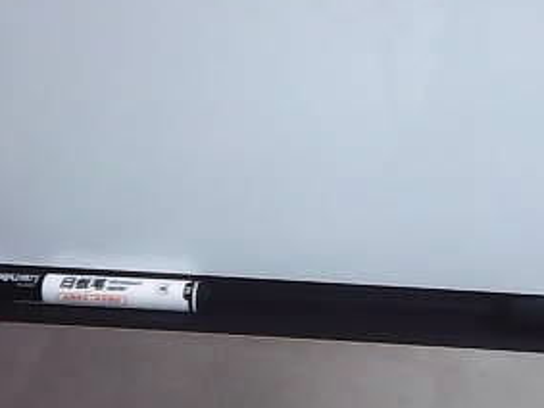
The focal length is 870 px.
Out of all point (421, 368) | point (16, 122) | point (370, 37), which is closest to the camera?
point (370, 37)

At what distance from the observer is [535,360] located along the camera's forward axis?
0.429 m

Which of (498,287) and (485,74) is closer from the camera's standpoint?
(485,74)

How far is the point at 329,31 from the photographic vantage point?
1.217ft

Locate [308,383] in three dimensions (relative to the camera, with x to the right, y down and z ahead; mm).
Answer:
(20, 98, 473)

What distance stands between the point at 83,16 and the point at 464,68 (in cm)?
16.5

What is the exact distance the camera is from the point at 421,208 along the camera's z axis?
0.410m

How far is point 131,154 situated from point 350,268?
0.391 feet

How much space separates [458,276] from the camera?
0.426 metres

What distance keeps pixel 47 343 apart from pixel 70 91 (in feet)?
0.520

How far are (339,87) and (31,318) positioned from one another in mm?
184

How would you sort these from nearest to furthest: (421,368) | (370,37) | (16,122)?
(370,37)
(16,122)
(421,368)

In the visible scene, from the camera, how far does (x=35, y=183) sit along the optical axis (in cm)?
43.2

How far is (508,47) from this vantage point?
0.362 metres

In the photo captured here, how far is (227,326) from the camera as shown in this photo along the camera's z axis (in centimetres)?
41.1

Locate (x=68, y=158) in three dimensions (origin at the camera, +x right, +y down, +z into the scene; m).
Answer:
(-0.095, -0.021, 0.423)

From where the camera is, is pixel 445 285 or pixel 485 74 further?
pixel 445 285

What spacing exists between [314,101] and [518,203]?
0.107 meters

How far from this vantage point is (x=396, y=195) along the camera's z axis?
0.408 m

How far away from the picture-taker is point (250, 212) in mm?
424

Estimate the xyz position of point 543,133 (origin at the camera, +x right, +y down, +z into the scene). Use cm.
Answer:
(12.0, -3.1, 37.9)

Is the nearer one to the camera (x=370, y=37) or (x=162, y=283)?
(x=370, y=37)

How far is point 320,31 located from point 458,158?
0.282 feet
